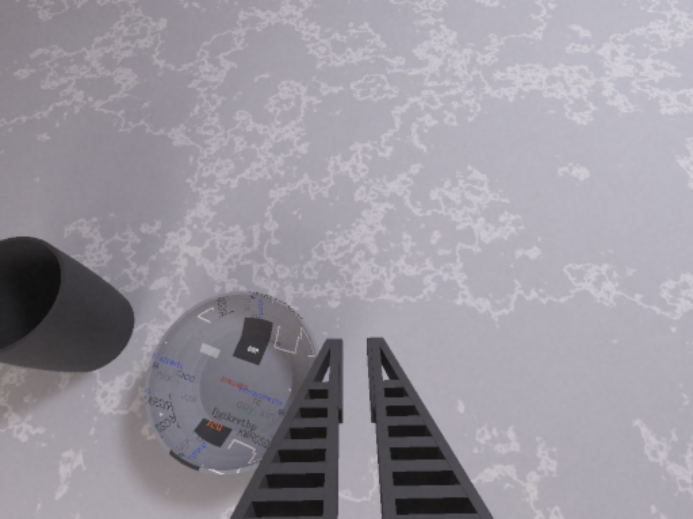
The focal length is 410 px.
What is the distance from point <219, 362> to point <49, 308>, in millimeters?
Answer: 158
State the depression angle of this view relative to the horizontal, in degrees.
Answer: 66
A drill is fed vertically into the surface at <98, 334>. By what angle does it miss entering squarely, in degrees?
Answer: 87
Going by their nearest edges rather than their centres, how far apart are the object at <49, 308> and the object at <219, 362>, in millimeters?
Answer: 44
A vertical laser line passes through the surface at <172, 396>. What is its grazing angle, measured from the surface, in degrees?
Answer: 40
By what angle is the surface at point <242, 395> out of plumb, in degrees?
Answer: 90
